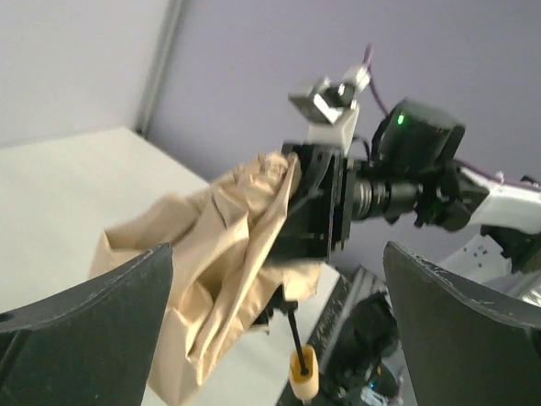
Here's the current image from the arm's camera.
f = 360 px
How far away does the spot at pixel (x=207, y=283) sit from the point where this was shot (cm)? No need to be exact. 26
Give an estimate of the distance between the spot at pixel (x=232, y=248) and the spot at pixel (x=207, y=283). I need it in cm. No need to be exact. 3
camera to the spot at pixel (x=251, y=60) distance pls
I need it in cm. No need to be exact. 85
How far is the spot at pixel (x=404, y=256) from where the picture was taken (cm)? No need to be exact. 12
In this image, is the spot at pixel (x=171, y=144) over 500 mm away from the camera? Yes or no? Yes.
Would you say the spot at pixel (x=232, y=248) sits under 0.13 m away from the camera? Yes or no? No.
